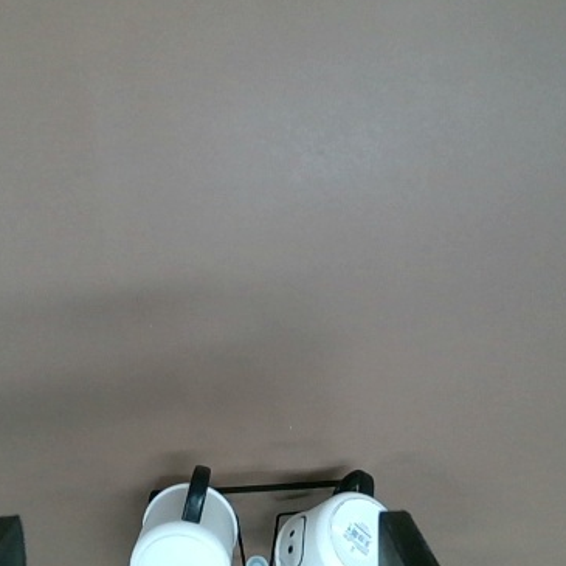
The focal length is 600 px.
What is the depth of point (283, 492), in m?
0.65
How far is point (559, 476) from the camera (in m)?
0.64
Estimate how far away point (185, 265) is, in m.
0.61
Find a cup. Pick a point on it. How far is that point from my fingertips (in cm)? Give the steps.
Where the fingertips would meet: pixel (203, 523), depth ≈ 16.4 cm
Cup: pixel (182, 554), depth ≈ 47.9 cm
Forward = object depth - fingertip depth = 47.9 - 16.4 = 31.5 cm
Right of the fingertips ≈ -3.8 cm
Down from the fingertips ≈ 14.0 cm
Total distance = √(forward² + right² + down²) = √(31.5² + (-3.8)² + 14.0²) = 34.7 cm
